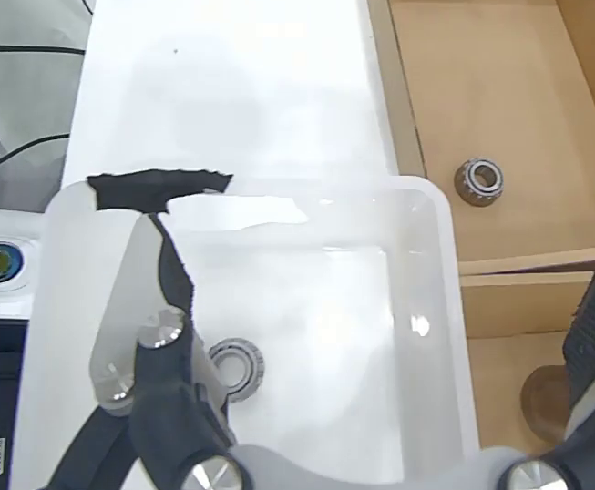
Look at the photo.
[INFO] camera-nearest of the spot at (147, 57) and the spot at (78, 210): The spot at (78, 210)
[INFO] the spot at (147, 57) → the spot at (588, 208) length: 14.8 inches
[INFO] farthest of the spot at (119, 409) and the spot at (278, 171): The spot at (278, 171)
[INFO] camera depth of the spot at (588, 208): 12.4 inches
